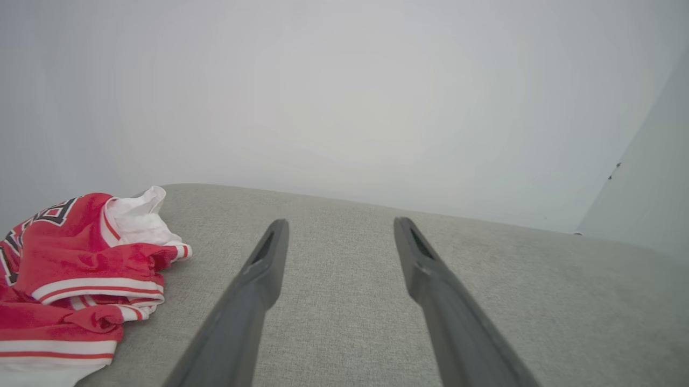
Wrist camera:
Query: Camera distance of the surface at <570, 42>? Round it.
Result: around 20 inches
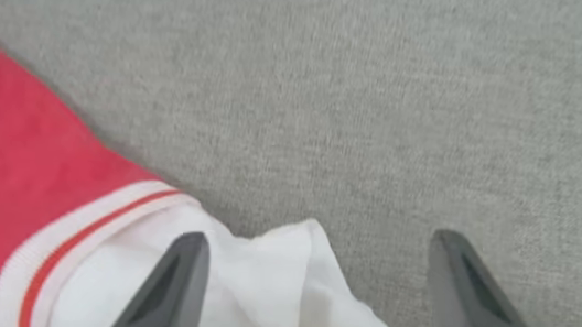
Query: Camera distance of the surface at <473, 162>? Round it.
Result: around 8 inches
